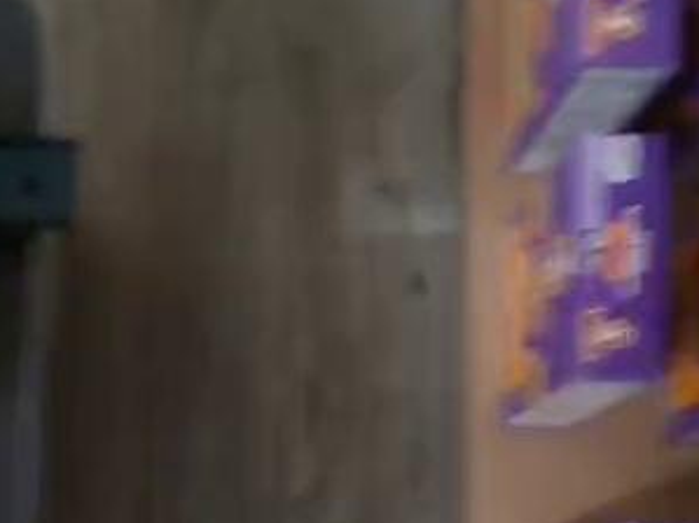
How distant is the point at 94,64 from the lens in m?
1.04

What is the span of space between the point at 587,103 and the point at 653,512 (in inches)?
11.01

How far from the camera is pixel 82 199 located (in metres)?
1.01

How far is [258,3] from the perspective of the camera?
1064 mm

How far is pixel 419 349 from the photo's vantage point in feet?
3.31

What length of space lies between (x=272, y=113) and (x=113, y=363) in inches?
8.65

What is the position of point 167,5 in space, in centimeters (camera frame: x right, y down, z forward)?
(-13.7, -19.2, 105.7)

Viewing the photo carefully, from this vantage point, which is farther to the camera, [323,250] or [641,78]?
[323,250]

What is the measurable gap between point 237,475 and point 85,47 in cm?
33.6

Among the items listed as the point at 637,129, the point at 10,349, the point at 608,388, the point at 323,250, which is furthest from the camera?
the point at 323,250

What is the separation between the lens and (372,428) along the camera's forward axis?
0.99 metres

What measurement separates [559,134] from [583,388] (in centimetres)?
19.0

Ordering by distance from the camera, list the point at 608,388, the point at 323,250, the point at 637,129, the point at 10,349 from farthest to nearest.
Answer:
the point at 323,250 > the point at 637,129 > the point at 608,388 > the point at 10,349

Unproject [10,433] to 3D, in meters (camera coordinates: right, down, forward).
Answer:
(-0.158, 0.080, 0.652)

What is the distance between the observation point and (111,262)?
1003mm

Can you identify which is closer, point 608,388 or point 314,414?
point 608,388

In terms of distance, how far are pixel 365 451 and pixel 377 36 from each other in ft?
1.03

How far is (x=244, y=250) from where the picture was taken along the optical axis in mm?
1014

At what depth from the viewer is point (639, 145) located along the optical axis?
0.77 meters

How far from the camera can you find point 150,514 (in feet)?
3.15

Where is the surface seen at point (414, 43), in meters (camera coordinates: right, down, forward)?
(0.050, -0.165, 1.068)

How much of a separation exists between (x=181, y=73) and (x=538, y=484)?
398 millimetres

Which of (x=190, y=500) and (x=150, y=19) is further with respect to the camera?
(x=150, y=19)
